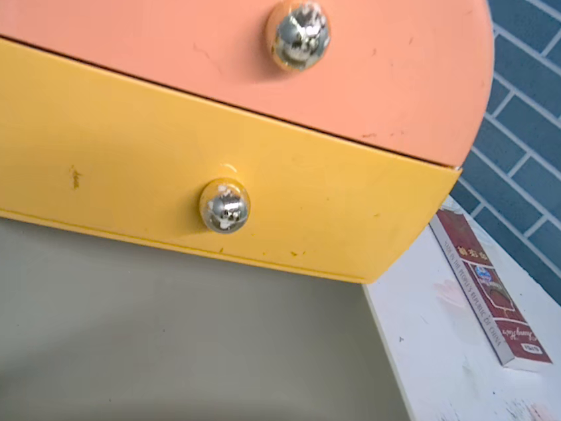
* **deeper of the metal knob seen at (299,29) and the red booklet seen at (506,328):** The red booklet
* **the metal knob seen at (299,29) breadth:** 0.019 m
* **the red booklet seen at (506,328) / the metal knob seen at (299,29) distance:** 0.417 m
